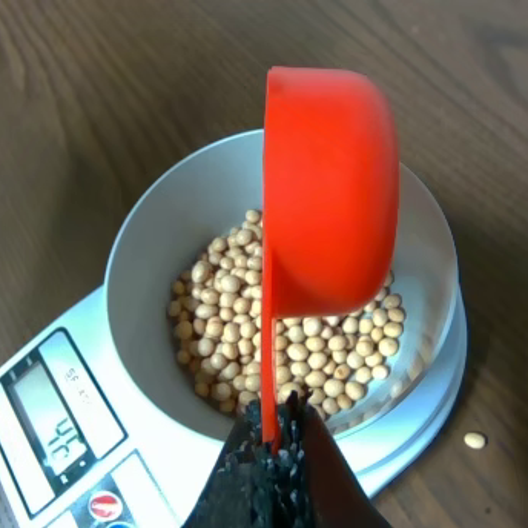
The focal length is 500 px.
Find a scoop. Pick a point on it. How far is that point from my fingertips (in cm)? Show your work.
Where the fingertips would meet: at (263, 456), depth: about 9.5 cm
Scoop: at (329, 191), depth: about 10.0 cm
Forward = object depth - fingertip depth = 10.0 - 9.5 = 0.5 cm
Right of the fingertips: about 1.3 cm
Down from the fingertips: about -5.1 cm
Straight-line distance = sqrt(forward^2 + right^2 + down^2) = sqrt(0.5^2 + 1.3^2 + (-5.1)^2) = 5.3 cm
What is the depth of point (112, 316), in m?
0.170
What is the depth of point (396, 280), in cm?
19.6
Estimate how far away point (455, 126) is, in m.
0.283
